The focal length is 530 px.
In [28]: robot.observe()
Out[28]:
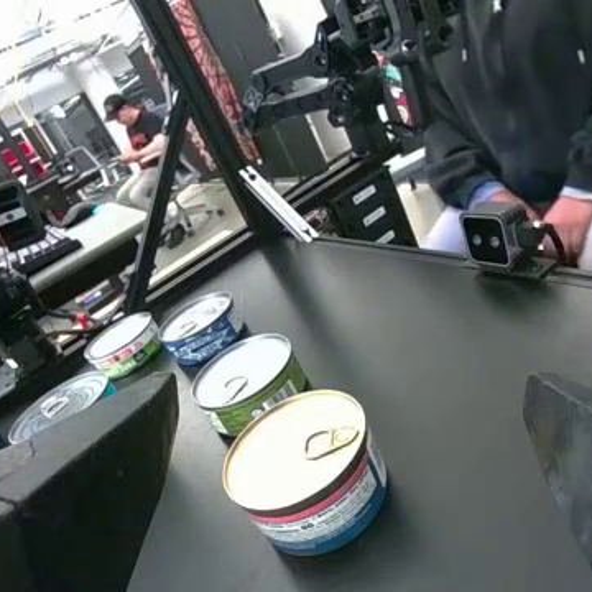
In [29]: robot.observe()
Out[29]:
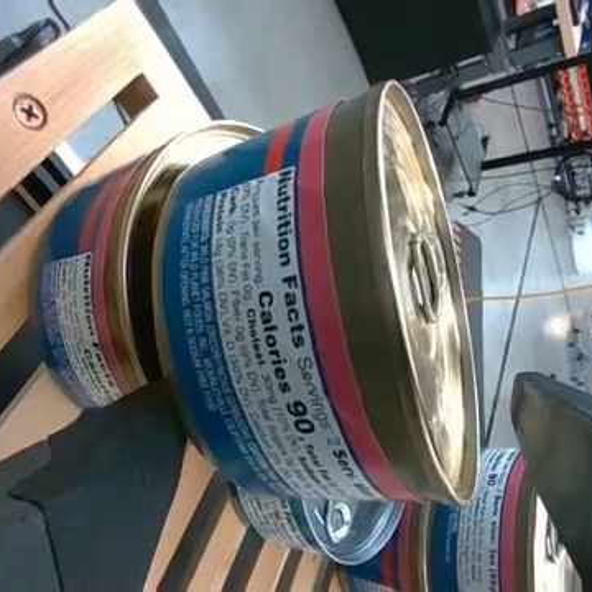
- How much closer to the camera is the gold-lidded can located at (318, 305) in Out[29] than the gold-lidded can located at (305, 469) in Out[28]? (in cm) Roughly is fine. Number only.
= 18
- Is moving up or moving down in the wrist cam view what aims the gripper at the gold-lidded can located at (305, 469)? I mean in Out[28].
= down
